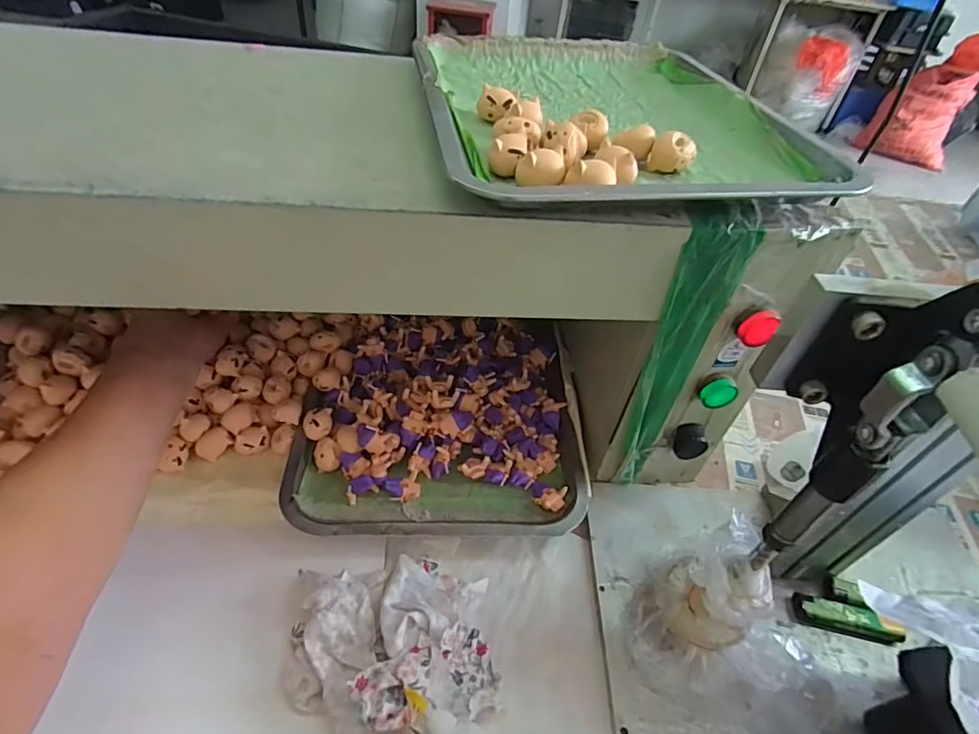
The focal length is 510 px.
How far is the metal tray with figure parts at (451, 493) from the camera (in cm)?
51.3
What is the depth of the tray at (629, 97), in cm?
38.5
